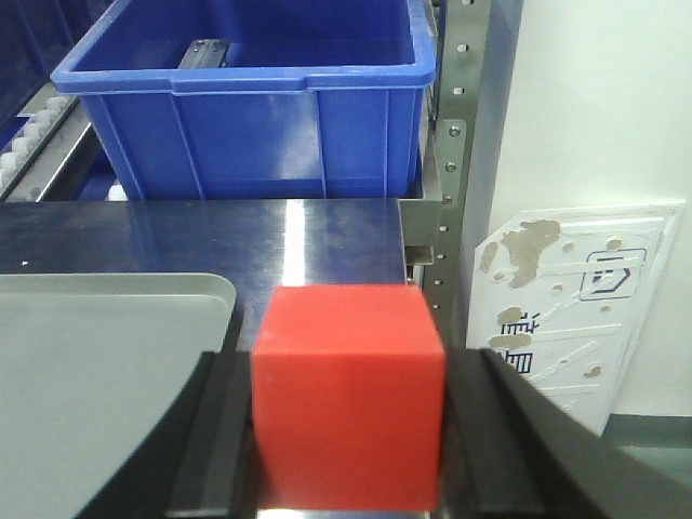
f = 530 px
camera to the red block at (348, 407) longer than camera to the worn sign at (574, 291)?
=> No
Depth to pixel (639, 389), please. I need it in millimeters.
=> About 1069 mm
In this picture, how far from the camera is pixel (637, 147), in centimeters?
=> About 77.1 cm
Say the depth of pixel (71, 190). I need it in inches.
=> About 25.4 in
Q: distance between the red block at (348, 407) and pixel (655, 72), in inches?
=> About 30.8 in
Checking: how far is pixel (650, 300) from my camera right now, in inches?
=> About 36.1 in
